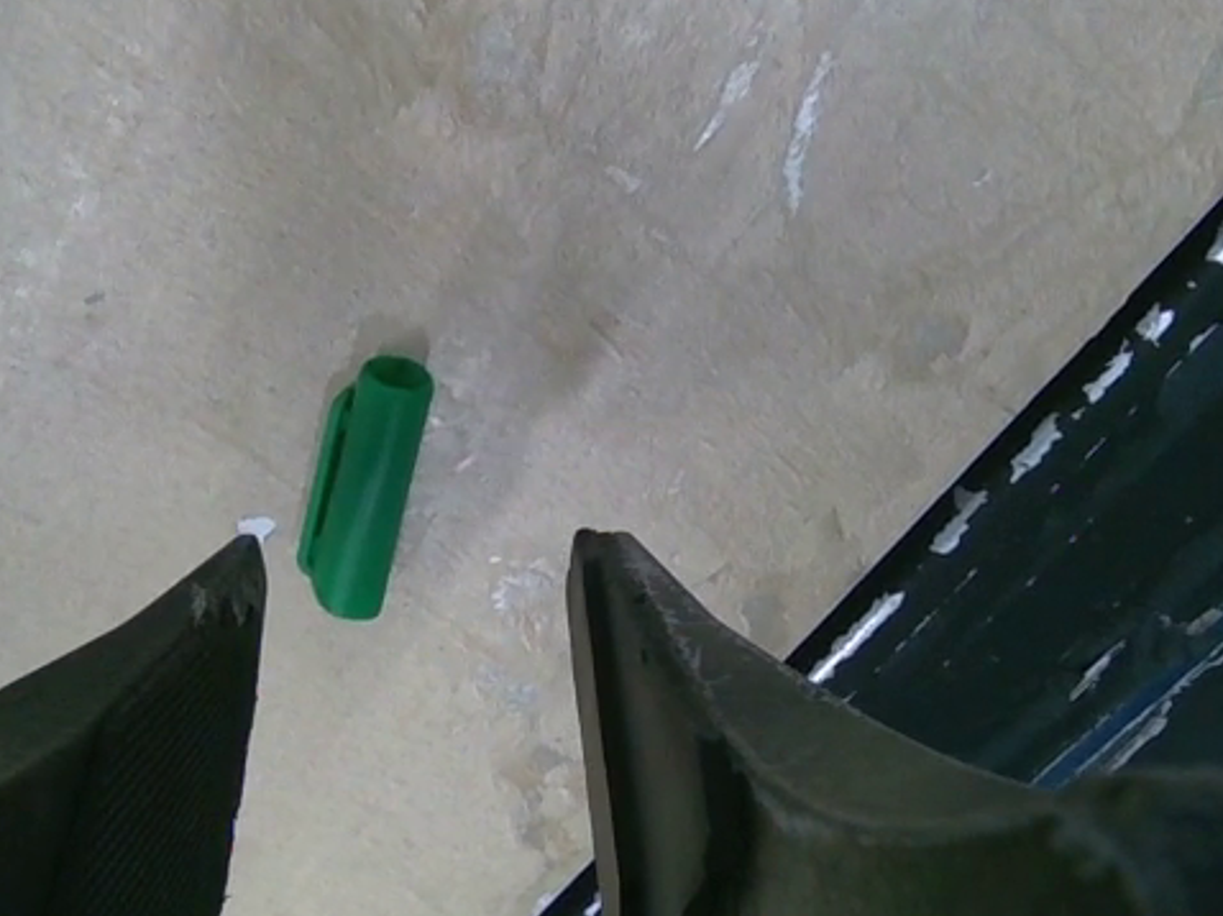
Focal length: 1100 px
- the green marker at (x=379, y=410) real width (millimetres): 14
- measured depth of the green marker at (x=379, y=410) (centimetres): 15.5
